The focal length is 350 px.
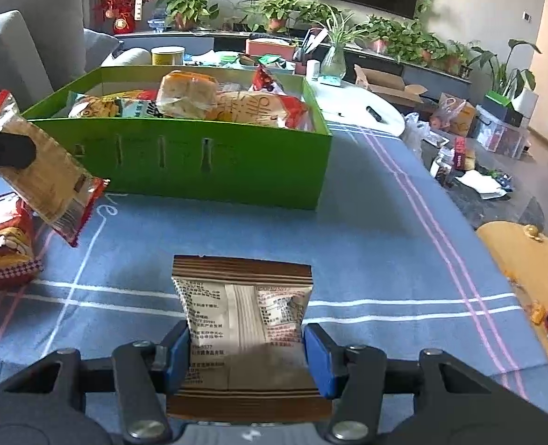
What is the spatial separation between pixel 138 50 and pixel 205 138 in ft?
2.607

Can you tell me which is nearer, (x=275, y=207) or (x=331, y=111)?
(x=275, y=207)

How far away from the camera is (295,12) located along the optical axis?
192.6 cm

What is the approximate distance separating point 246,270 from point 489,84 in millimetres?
3009

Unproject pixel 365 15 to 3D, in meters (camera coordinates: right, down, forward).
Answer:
(0.658, -1.454, 2.077)

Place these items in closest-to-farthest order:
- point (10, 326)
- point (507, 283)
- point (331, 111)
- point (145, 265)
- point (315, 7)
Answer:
point (10, 326) < point (145, 265) < point (507, 283) < point (331, 111) < point (315, 7)

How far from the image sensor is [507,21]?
208.4 centimetres

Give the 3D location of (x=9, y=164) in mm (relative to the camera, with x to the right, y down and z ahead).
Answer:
(-123, -30, 128)

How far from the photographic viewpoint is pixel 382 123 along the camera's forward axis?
812 mm

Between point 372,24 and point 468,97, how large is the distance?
36.82 inches

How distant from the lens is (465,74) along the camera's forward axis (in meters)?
2.215

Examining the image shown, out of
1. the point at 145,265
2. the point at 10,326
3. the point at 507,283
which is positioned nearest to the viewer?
the point at 10,326

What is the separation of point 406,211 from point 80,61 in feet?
1.810

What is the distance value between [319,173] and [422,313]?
0.407 ft

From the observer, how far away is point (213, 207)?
0.262 metres

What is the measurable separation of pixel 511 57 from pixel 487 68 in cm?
32.5

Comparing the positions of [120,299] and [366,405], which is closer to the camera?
[366,405]

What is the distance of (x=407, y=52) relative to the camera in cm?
208.3

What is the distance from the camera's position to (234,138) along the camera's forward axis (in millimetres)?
238

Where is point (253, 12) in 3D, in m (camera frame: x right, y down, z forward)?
(-0.104, -1.353, 1.945)

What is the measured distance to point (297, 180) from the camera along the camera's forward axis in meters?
0.259

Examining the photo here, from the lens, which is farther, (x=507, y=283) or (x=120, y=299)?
(x=507, y=283)

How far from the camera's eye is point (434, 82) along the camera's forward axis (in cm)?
219.2
